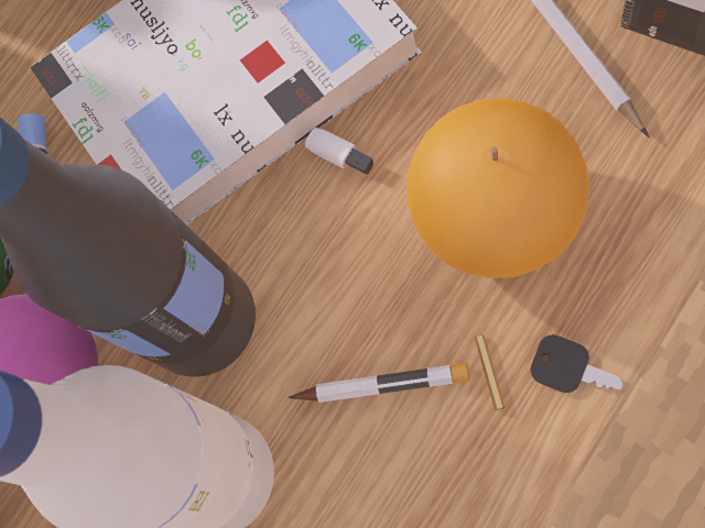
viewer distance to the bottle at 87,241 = 33.8 centimeters
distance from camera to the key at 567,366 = 46.5 centimeters
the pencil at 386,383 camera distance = 47.2 centimeters
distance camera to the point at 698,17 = 46.9 centimeters
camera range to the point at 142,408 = 33.5 centimeters
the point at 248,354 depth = 49.5 centimeters
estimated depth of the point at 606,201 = 48.7 centimeters
